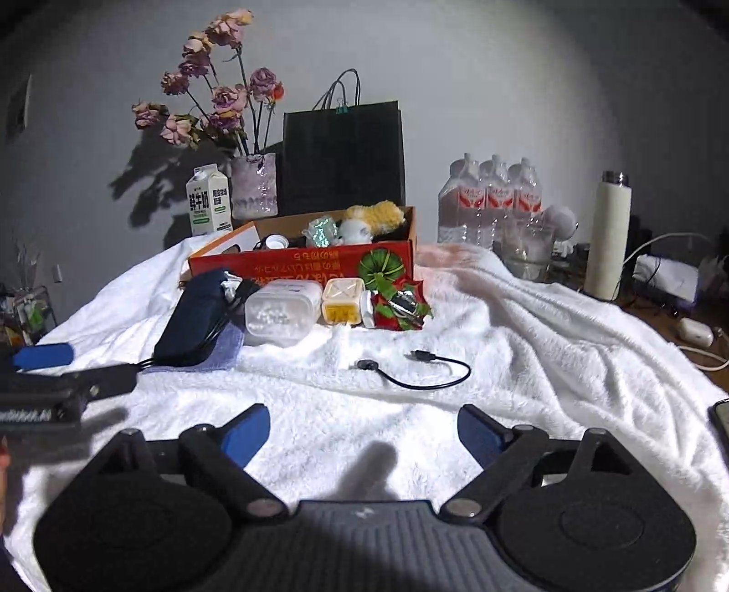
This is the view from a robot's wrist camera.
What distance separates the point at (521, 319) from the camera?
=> 297mm
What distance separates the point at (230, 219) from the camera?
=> 700mm
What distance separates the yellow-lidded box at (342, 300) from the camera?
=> 333mm
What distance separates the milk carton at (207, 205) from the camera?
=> 631mm
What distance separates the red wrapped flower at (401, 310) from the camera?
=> 330mm
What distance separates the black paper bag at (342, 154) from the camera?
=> 603mm
